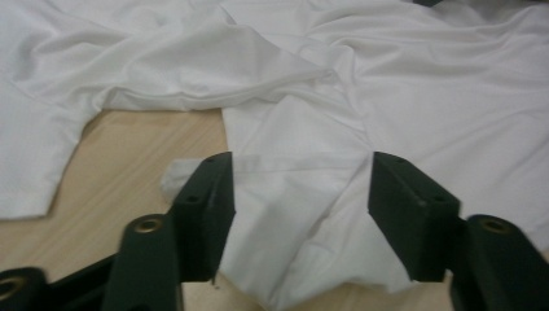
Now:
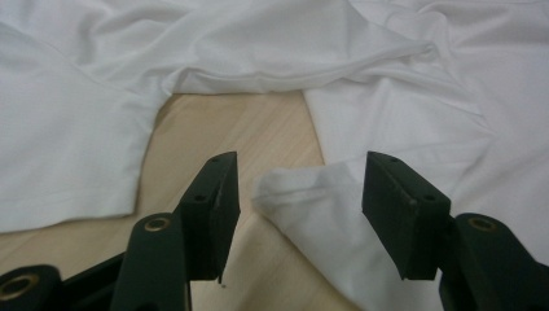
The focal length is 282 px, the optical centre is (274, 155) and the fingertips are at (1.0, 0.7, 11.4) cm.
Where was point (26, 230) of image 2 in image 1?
out of view
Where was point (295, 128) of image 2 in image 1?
[210, 141]
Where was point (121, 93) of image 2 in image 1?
[51, 108]
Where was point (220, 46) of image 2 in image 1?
[151, 68]
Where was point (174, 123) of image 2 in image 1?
[100, 135]
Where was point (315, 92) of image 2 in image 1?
[230, 110]
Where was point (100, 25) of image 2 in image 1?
[43, 45]
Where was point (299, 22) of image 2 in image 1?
[220, 49]
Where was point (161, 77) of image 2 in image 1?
[92, 94]
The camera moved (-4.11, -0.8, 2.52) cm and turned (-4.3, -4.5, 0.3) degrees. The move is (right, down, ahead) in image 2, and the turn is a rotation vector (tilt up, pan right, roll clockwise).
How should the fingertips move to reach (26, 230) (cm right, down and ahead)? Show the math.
Match in image 1: out of view, so can't triangulate
Depth by eye ~ 13.7 cm
Right of the camera ~ -12.2 cm
Down from the camera ~ 3.6 cm
From the fingertips = (right, down, depth) - fingertips = (-12.2, 3.6, 13.7) - (1.0, 0.7, 11.4) = (-13.2, 2.9, 2.3) cm
Is that point where the fingertips would close? no
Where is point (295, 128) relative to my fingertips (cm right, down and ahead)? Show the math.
Match in image 1: (210, 141)
Lens distortion: small
Without the rotation = (210, 141) rotated by (4.3, 4.5, -0.3) degrees = (232, 120)
Parallax in x = 232 - 295 = -63 px
Pixels from centre = 232 - 274 = -42 px
Depth = (focal length * move right - pixels from centre * move ahead) / parallax = (282 * (-4.11) - (-42) * 2.52) / (-63) = (-1159.02 - (-105.84)) / (-63) = -1053.18 / (-63) = 16.7 cm
Right of the camera = (x - centre x) * depth / focal length = (295 - 274) * 16.7 / 282 = 1.2 cm
Down from the camera = (y - centre y) * depth / focal length = (128 - 155) * 16.7 / 282 = -1.6 cm
From the fingertips = (right, down, depth) - fingertips = (1.2, -1.6, 16.7) - (1.0, 0.7, 11.4) = (0.2, -2.3, 5.3) cm
Is that point where the fingertips would close? no
